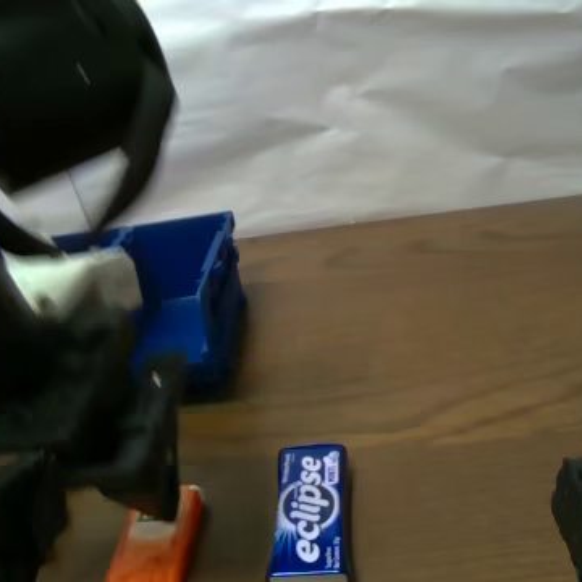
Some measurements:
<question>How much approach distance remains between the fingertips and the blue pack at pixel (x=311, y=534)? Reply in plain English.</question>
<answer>The blue pack at pixel (x=311, y=534): 9 centimeters.</answer>
